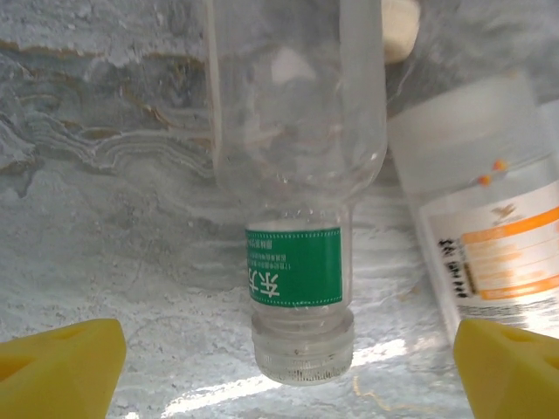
fingertips to the green label: Right by 0.1 inches, then up by 0.1 inches, then forward by 1.2 inches.
